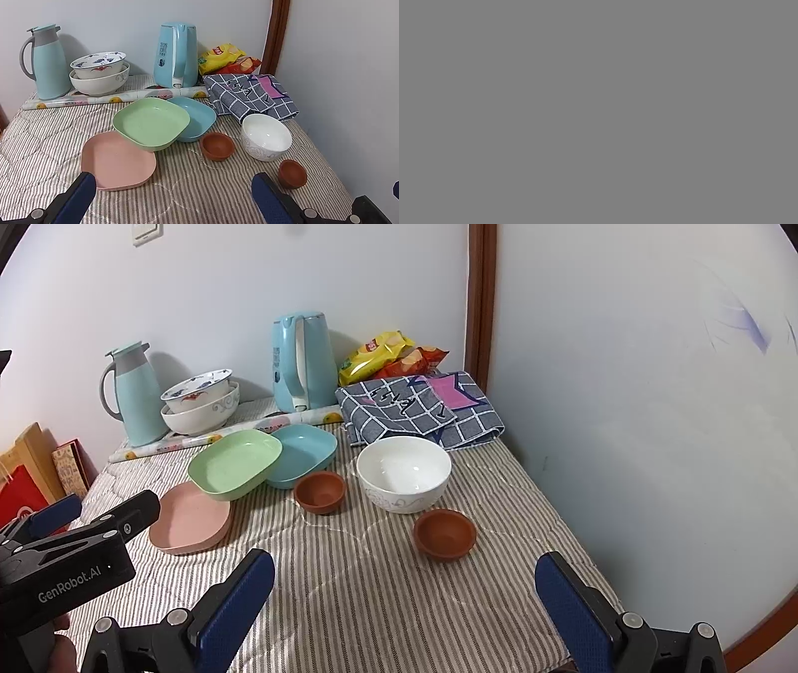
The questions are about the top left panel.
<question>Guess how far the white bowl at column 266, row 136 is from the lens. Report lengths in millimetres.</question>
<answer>Roughly 406 millimetres.</answer>
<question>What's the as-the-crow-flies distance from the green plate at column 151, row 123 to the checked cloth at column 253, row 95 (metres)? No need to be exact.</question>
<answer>Roughly 0.32 metres.</answer>
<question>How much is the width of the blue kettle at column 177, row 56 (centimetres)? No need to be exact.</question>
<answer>Roughly 13 centimetres.</answer>
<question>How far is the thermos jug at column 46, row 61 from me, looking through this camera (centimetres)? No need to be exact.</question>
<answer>Roughly 45 centimetres.</answer>
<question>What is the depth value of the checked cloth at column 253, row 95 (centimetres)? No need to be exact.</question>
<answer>Roughly 52 centimetres.</answer>
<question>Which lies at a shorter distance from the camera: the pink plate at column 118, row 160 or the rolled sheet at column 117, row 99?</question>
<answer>The pink plate.</answer>
